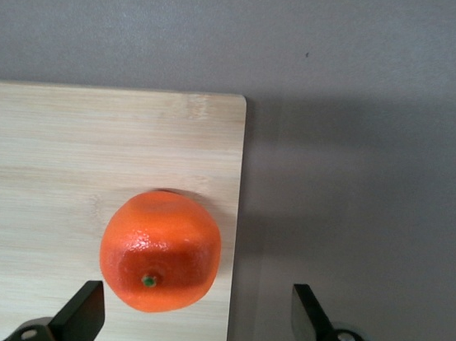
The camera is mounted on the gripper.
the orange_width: 7.3 cm.
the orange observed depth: 18.0 cm.
